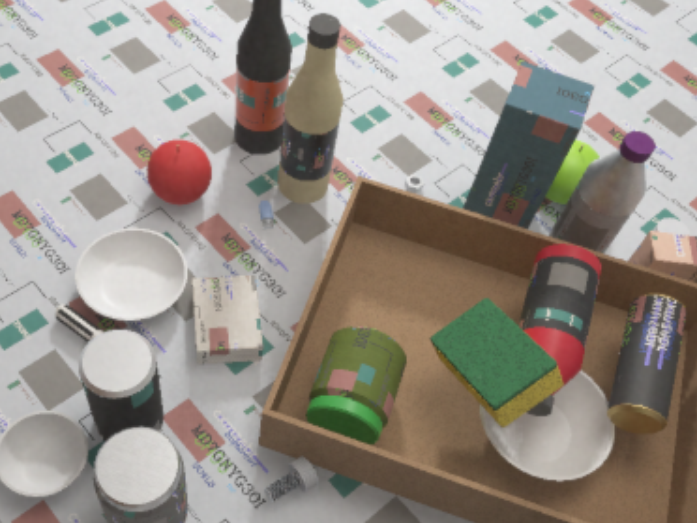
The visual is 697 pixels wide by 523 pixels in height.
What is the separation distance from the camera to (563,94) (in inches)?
33.20

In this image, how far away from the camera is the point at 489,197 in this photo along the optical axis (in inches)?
36.57

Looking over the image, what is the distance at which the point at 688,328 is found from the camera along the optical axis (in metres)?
0.932

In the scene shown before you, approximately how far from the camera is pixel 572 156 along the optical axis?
38.25 inches

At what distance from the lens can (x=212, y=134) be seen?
1013 millimetres

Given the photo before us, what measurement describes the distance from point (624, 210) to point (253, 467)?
0.453 metres

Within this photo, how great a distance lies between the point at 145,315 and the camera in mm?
826

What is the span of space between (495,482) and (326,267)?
0.267 m

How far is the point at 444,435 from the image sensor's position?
2.695 feet

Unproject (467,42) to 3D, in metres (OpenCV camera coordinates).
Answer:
(0.160, -0.297, 1.168)

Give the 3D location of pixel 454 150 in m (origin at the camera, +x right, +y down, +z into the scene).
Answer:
(0.130, -0.136, 1.049)

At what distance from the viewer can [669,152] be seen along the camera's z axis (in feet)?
3.593

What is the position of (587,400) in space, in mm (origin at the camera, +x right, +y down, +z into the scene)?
(239, 140, 841)

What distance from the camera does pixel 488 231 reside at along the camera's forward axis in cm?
90.5
